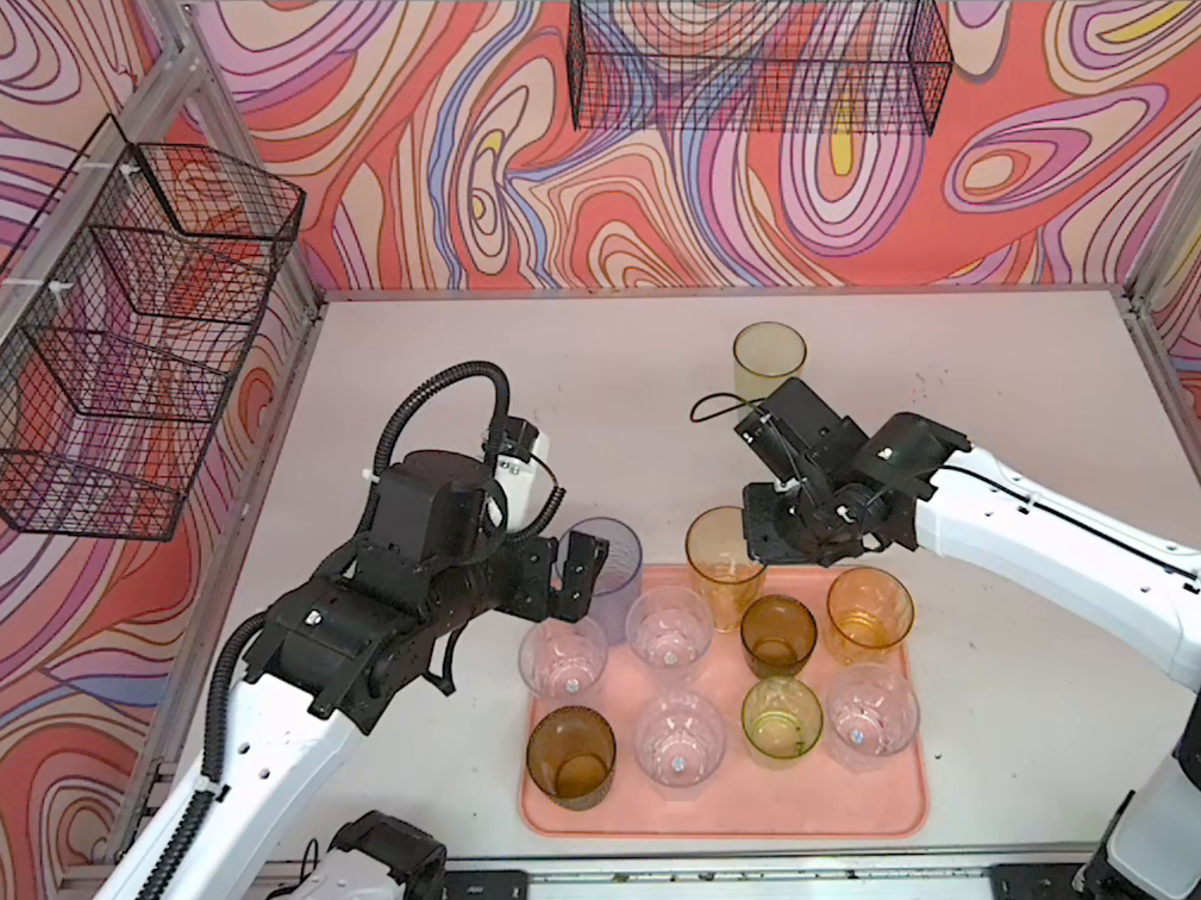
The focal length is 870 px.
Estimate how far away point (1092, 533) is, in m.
0.506
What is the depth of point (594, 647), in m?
0.860
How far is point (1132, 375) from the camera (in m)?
1.154
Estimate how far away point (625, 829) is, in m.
0.796
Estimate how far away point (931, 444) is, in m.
0.584
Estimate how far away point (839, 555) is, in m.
0.740
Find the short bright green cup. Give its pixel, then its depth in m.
(782, 718), 0.851 m
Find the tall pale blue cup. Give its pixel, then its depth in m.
(610, 610), 0.849 m
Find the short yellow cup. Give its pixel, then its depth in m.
(868, 612), 0.921 m
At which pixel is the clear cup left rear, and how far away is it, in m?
(563, 662), 0.884 m
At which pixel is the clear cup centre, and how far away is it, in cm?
(871, 711), 85.4 cm
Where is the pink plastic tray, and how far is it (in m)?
(694, 730), 0.831 m
